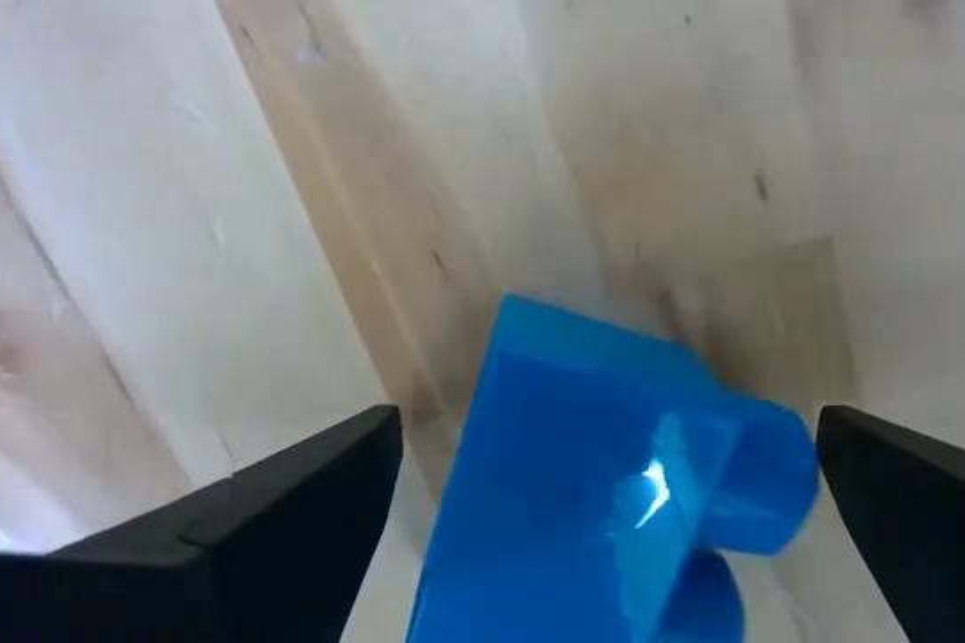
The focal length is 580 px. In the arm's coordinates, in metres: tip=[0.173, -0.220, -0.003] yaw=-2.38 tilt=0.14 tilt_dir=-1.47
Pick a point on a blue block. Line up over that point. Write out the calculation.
Blue block: pixel (633, 470)
Where the gripper would land: (614, 427)
Error right in the image: about -0.001 m
Error up in the image: about 0.003 m
Image right, in the arm's axes = (cos(yaw), sin(yaw)) = (cos(-2.38), sin(-2.38)) = (-0.724, -0.690)
Image up, in the arm's axes = (-sin(yaw), cos(yaw)) = (0.690, -0.724)
Move = error right * image right + error up * image up = -0.001 * (-0.724, -0.690) + 0.003 * (0.690, -0.724) = (0.003, -0.001) m
Goal = tip + move = (0.173, -0.220) + (0.003, -0.001) = (0.176, -0.221) m
Distance to move = sqrt(0.003^2 + (-0.001)^2) = 0.003 m
Already lined up (within 0.02 m)? 0.003 < 0.02, so yes
